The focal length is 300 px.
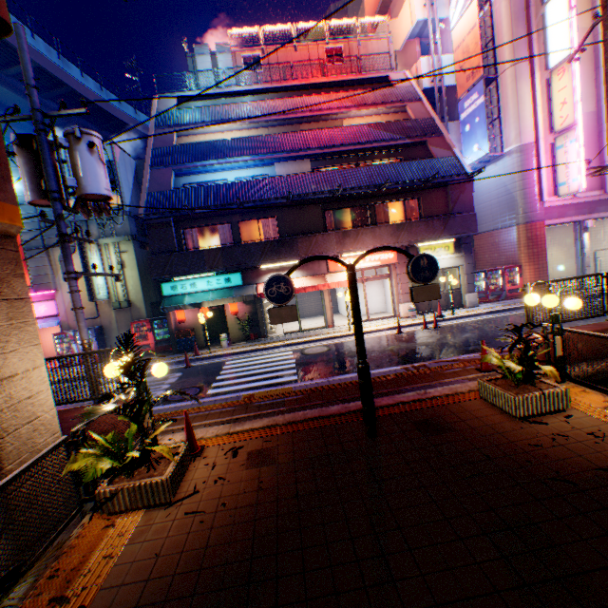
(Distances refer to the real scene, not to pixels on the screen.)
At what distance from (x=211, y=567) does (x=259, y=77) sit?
88.5ft

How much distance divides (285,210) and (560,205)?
16349 millimetres

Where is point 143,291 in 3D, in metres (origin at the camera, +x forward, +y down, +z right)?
(18.66, -0.79, -9.82)

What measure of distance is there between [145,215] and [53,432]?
42.5 feet

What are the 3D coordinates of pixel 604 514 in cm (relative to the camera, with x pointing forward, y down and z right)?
(341, 236, 337)

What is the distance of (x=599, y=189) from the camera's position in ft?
59.7

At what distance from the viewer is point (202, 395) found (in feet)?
33.8

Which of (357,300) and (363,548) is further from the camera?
(357,300)

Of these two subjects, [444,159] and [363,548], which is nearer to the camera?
[363,548]

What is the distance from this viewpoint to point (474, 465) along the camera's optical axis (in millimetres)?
4477

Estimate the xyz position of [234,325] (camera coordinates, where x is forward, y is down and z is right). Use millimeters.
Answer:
(18000, 1266, -4134)

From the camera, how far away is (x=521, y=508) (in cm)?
364

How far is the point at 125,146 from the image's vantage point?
1604 inches

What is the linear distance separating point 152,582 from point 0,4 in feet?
27.1

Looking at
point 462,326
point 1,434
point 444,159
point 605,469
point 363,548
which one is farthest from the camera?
point 444,159

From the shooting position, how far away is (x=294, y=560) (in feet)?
11.1

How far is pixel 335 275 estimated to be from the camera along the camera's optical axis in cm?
1734

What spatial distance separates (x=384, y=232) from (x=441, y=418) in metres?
12.3

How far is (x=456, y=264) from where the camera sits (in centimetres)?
1789

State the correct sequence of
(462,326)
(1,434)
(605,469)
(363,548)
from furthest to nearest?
(462,326), (1,434), (605,469), (363,548)

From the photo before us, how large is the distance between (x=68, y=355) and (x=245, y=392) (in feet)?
15.1

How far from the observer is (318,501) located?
4227mm

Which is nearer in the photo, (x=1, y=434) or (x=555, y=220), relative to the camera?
(x=1, y=434)
